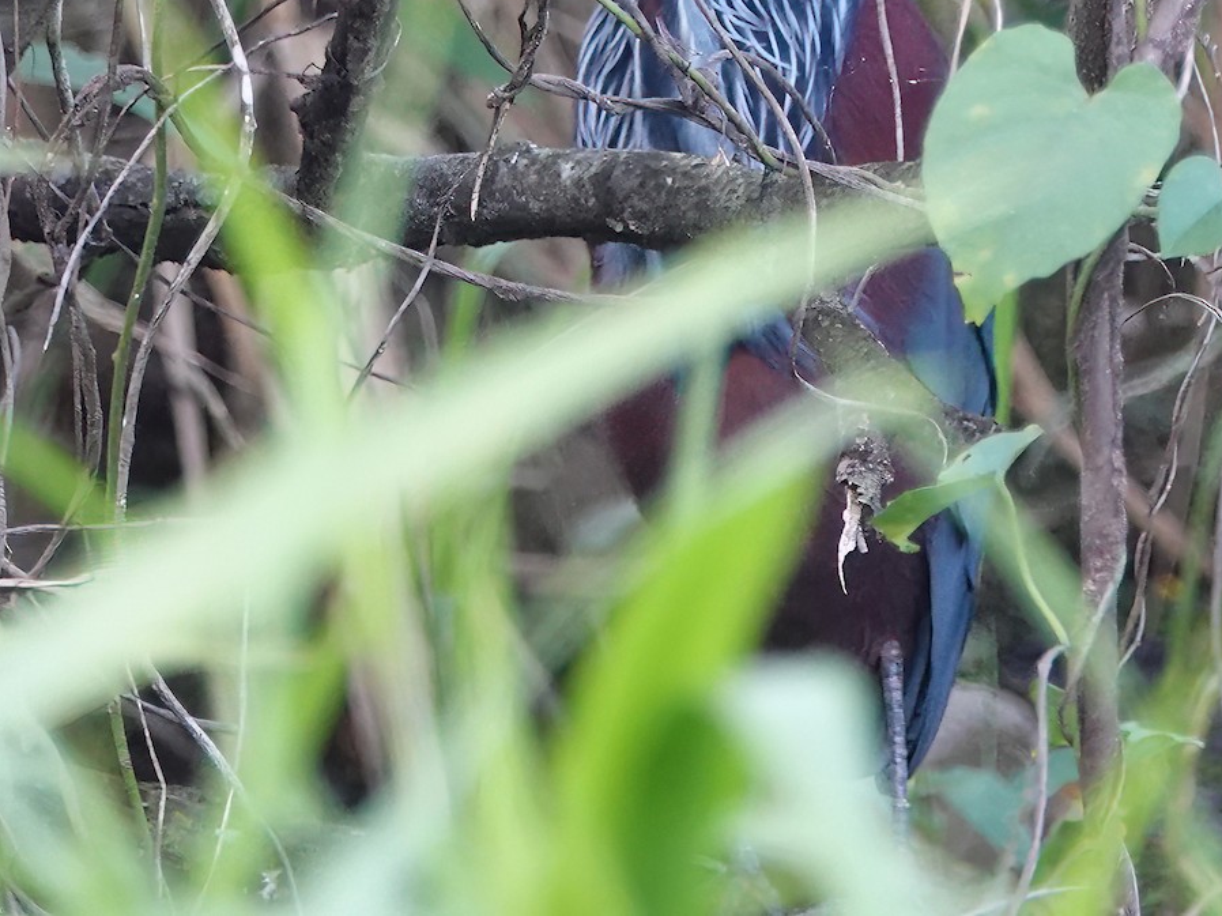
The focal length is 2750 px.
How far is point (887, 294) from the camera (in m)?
1.29
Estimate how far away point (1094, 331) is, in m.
0.81
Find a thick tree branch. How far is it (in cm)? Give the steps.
Position in the image: (447, 203)
Edges: (10, 208), (917, 176)
Apparent size = sqrt((917 - 10)^2 + (208 - 176)^2) = 908 px
Actual size: about 33.0 cm
Distance = focal length * actual size / apparent size = 2750 * 33.0 / 908 = 99.9 cm
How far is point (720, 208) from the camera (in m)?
0.96
